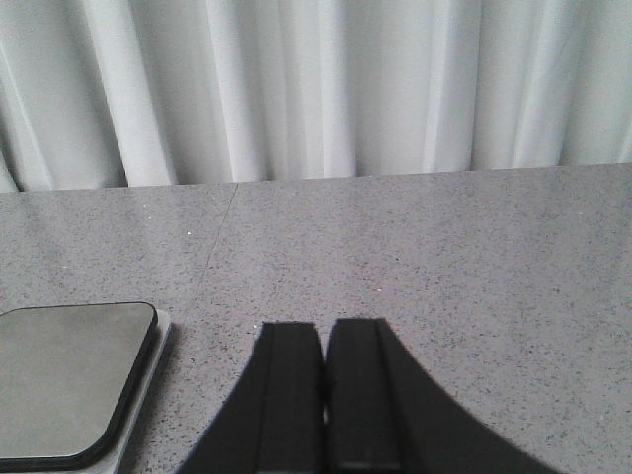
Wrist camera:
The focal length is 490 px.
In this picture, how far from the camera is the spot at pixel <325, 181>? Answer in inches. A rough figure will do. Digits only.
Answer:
27
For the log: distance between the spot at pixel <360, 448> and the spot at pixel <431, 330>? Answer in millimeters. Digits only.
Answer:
356
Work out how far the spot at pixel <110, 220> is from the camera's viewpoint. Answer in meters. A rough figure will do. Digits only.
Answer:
0.62
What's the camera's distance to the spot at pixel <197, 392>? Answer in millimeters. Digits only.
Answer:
370
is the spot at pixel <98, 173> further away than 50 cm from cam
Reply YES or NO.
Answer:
YES
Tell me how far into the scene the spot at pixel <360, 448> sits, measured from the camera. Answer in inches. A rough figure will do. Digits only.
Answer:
3
